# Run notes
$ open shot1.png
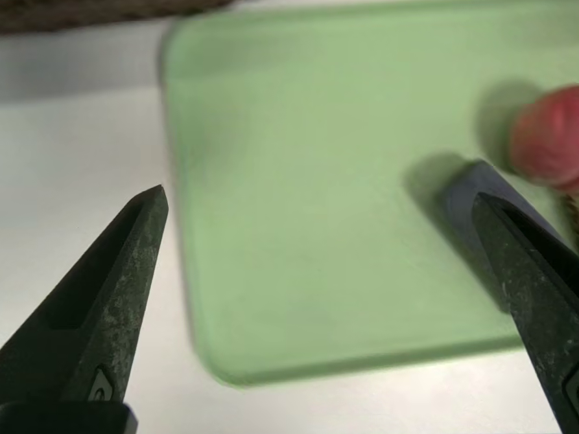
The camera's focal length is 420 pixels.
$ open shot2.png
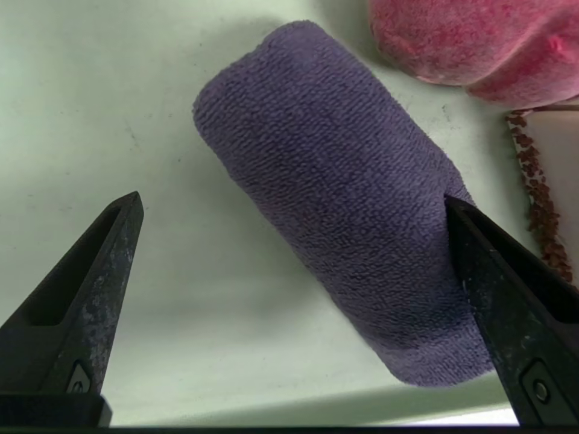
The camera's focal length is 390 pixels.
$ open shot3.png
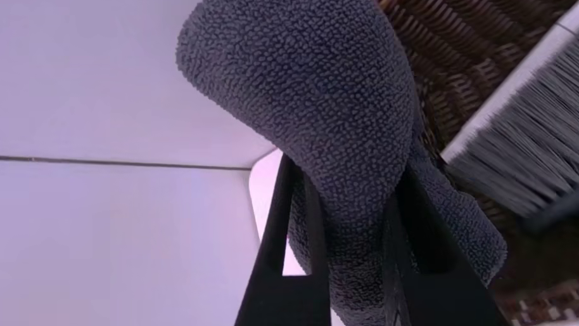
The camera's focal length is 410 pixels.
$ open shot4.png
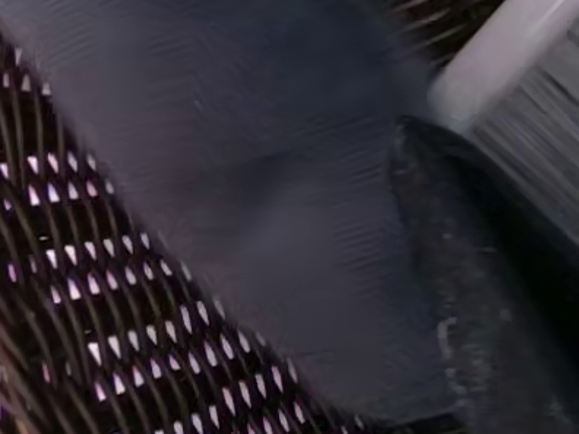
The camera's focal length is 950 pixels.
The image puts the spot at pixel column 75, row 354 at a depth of 21 centimetres.
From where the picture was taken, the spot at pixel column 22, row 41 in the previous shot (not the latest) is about 24 centimetres away.
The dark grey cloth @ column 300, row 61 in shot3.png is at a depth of 10 centimetres.
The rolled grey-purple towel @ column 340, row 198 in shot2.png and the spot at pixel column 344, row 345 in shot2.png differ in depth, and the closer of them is the rolled grey-purple towel @ column 340, row 198 in shot2.png.
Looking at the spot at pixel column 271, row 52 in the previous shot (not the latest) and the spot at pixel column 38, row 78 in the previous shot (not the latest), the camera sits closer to the spot at pixel column 271, row 52 in the previous shot (not the latest).
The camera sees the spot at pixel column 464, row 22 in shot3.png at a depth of 26 centimetres.
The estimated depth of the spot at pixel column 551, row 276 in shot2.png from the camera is 9 centimetres.
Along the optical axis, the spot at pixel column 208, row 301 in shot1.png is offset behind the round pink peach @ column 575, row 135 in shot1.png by 5 centimetres.
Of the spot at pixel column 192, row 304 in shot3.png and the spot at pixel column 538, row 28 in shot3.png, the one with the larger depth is the spot at pixel column 192, row 304 in shot3.png.
